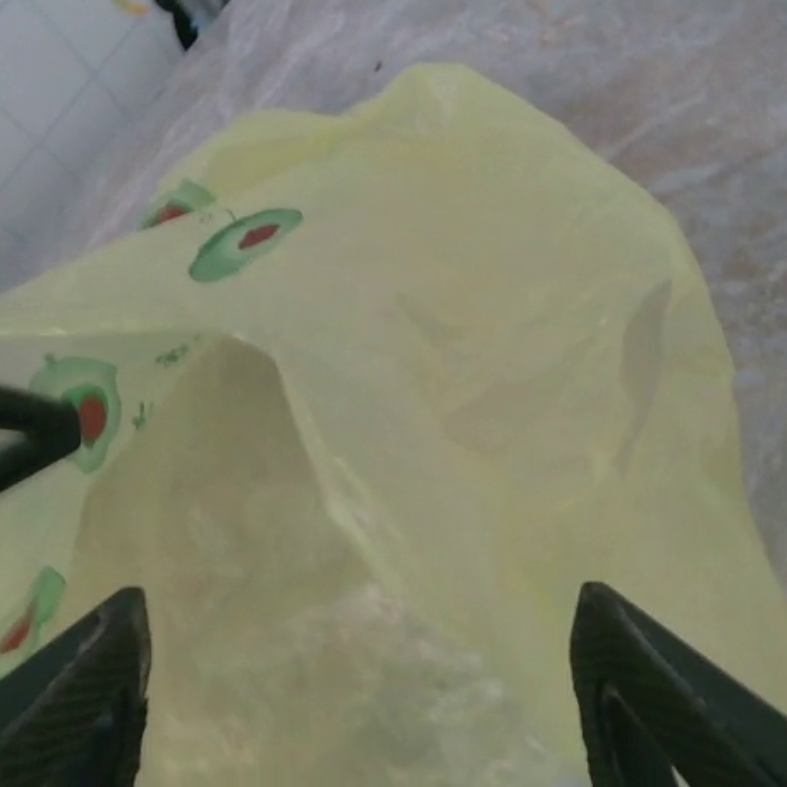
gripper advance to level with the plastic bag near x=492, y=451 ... 18.3 cm
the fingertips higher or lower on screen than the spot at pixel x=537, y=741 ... higher
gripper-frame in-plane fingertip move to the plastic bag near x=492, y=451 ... right by 5.9 cm; down by 8.7 cm
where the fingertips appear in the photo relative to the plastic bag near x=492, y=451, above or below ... below
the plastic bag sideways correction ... right by 5.9 cm
